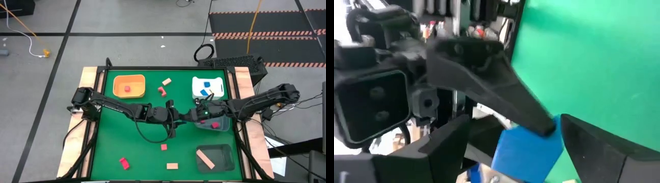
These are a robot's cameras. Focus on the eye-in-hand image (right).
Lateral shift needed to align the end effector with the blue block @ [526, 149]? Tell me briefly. Best guess: 0.3 cm to the right.
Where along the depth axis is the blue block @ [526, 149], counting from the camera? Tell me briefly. Estimated at 8.0 cm.
